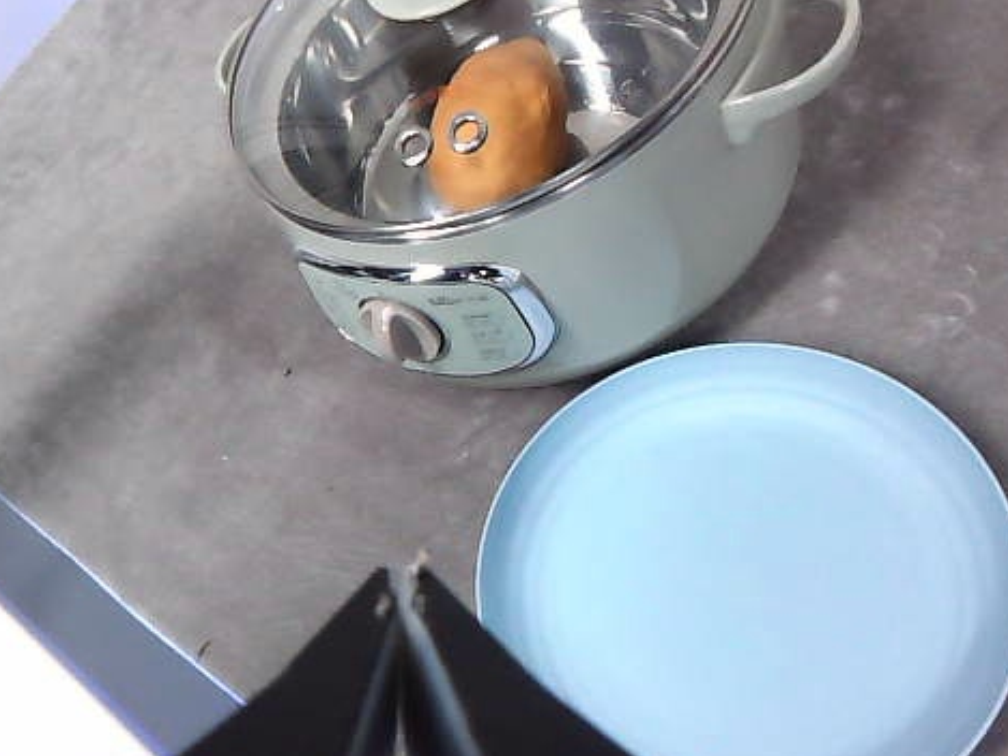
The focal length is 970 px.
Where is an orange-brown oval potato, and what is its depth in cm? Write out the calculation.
Position in the image: (510, 84)
Edge pixels: (435, 144), (565, 100)
Size in pixels = √((565 - 435)² + (144 - 100)²) = 137 px
True size ≈ 6.4 cm
Distance from the camera = focal length × true size / size in pixels = 970 × 6.4 / 137 = 45.3 cm
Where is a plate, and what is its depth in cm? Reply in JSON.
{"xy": [751, 553], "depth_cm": 39.2}
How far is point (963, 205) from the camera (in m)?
0.43
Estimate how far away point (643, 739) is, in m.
0.37
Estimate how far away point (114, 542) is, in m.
0.54
